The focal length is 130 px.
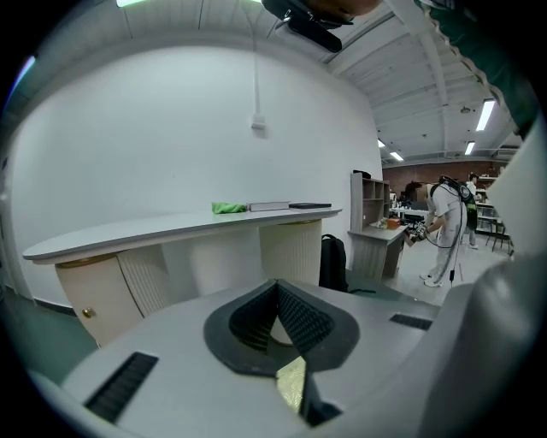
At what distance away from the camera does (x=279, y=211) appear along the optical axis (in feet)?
1.36

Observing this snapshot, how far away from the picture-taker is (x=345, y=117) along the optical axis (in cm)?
107.6

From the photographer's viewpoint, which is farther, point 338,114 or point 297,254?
point 338,114

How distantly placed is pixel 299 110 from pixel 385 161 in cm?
560.5

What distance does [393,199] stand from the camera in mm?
3109

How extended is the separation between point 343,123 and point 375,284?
158.8 centimetres

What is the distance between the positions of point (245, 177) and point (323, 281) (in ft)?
2.90

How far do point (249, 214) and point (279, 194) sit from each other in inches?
19.38

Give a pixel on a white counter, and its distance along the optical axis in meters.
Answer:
(170,227), 0.220 meters

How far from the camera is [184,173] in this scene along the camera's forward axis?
60.3 centimetres

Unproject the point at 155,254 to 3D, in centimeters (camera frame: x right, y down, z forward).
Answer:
(-36.2, 11.3, 30.4)

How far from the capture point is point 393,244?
3.980 ft

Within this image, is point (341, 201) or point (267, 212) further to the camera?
point (341, 201)

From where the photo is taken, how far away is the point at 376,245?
997mm

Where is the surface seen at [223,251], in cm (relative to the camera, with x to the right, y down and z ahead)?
(-30.4, 20.8, 73.9)

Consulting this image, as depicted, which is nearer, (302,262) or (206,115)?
(302,262)

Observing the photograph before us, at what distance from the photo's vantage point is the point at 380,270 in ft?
3.16

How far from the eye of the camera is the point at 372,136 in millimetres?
1330
